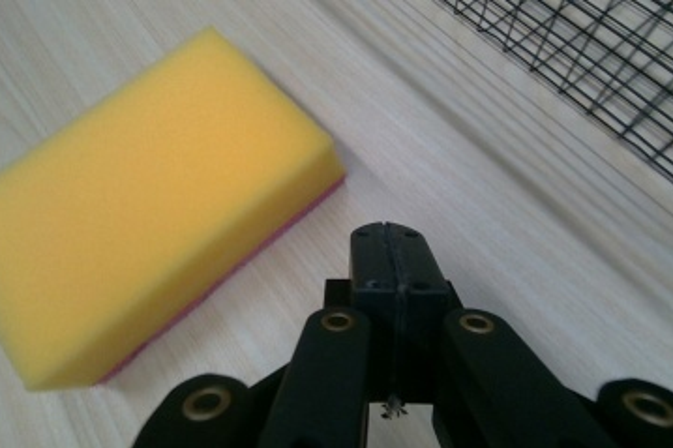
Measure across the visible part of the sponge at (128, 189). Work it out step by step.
Actual span ≈ 7.3 cm
Edges: (79, 119), (202, 296)
Apparent span = √((202 − 79)² + (296 − 119)²) = 216 px
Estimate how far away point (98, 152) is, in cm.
13.2
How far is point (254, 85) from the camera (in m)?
0.135
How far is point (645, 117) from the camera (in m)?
0.147
